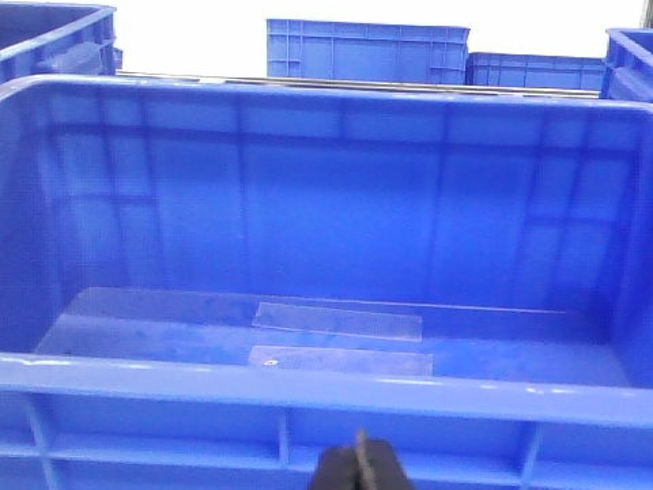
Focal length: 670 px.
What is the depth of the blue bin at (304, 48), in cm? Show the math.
Real size ≈ 41.7 cm
Edges: (268, 47), (465, 56)
Size in the image = √((465 − 268)² + (56 − 47)²) = 197 px
Distance from the camera = focal length × real size ÷ size in the image = 670 × 41.7 ÷ 197 = 141.8 cm
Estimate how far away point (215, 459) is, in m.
0.190
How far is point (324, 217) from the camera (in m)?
0.484
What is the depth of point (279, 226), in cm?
49.0
